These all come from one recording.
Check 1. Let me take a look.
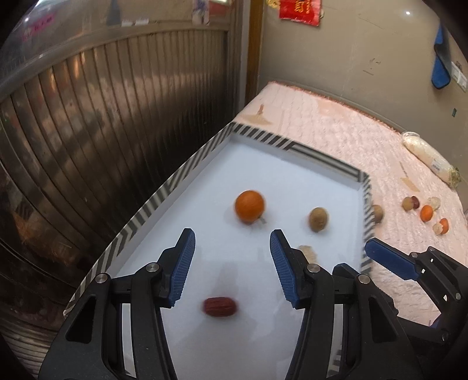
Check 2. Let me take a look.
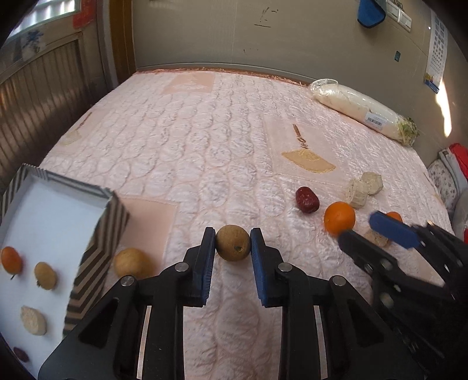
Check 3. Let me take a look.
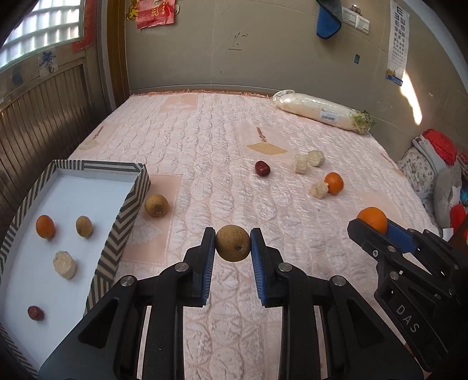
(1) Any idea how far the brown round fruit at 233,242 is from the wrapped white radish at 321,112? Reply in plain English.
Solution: Best guess: 46 cm.
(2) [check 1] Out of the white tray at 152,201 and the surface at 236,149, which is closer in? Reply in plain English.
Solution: Looks like the white tray at 152,201.
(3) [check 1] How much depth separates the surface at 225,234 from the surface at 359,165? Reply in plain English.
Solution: By about 9 cm.
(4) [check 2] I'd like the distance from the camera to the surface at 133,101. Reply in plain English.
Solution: It's 28 cm away.
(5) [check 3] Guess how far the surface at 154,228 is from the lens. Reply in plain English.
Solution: It's about 19 cm away.
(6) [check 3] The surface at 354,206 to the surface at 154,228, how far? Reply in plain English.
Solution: 29 cm
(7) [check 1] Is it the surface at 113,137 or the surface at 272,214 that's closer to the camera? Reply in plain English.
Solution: The surface at 272,214 is closest.
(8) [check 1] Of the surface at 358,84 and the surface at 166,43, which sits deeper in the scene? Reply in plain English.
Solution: The surface at 358,84, I'd say.
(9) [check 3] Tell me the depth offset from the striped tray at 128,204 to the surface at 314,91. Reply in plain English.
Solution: I'd say 49 cm.
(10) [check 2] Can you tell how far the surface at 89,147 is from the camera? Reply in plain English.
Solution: Somewhere near 20 cm.
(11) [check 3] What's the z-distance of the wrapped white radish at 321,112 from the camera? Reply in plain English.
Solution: 42 cm, roughly.
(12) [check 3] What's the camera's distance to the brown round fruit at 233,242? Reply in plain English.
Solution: The brown round fruit at 233,242 sits about 11 cm away.
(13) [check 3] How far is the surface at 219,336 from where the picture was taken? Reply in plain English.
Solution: About 12 cm.
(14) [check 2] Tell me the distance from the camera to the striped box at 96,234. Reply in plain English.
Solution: The depth is 10 cm.
